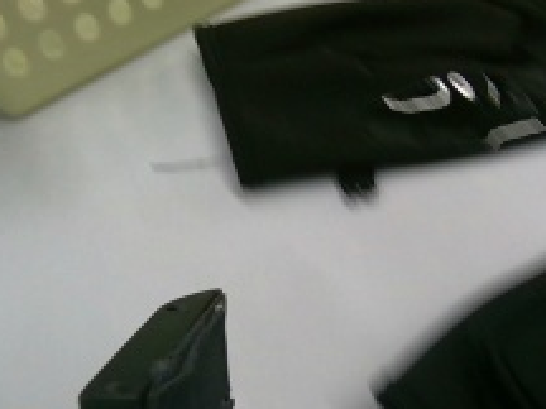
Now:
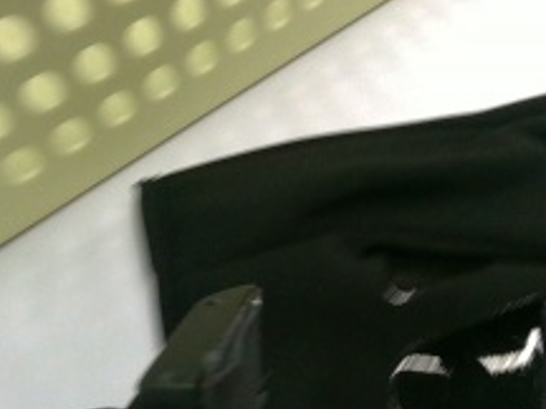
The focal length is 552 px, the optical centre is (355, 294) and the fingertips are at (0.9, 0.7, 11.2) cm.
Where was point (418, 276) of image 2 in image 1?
[387, 66]
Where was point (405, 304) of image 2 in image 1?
[378, 78]
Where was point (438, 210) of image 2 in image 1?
[399, 39]
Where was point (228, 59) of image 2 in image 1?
out of view
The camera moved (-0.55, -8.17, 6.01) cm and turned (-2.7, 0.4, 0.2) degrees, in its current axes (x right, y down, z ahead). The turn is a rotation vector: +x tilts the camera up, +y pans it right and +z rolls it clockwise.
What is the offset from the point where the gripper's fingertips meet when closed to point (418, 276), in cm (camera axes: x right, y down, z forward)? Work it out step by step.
Same point in image 1: (387, 66)
Lens distortion: small
Without the rotation = (387, 66) rotated by (2.7, -0.4, -0.2) degrees = (383, 35)
Disparity in y = 35 - 276 = -241 px
Pixels from centre = 35 - 294 = -259 px
Depth = (focal length · move down - pixels from centre · move ahead) / disparity = (552 · (-8.17) - (-259) · 6.01) / (-241) = (-4509.84 - (-1556.59)) / (-241) = -2953.25 / (-241) = 12.3 cm
Right of the camera = (x - centre x) · depth / focal length = (418 - 355) · 12.3 / 552 = 1.4 cm
Down from the camera = (y - centre y) · depth / focal length = (276 - 294) · 12.3 / 552 = -0.4 cm
Offset = (right, down, depth) - fingertips = (1.4, -0.4, 12.3) - (0.9, 0.7, 11.2) = (0.5, -1.1, 1.1) cm
Would closing now pinch that exact spot? maybe
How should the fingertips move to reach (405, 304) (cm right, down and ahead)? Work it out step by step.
Same point in image 1: (378, 78)
Lens distortion: small
Without the rotation = (378, 78) rotated by (2.7, -0.4, -0.2) degrees = (374, 47)
Disparity in y = 47 - 304 = -257 px
Pixels from centre = 47 - 294 = -247 px
Depth = (focal length · move down - pixels from centre · move ahead) / disparity = (552 · (-8.17) - (-247) · 6.01) / (-257) = (-4509.84 - (-1484.47)) / (-257) = -3025.37 / (-257) = 11.8 cm
Right of the camera = (x - centre x) · depth / focal length = (405 - 355) · 11.8 / 552 = 1.1 cm
Down from the camera = (y - centre y) · depth / focal length = (304 - 294) · 11.8 / 552 = 0.2 cm
Offset = (right, down, depth) - fingertips = (1.1, 0.2, 11.8) - (0.9, 0.7, 11.2) = (0.2, -0.5, 0.6) cm
Would closing now pinch that exact spot? maybe
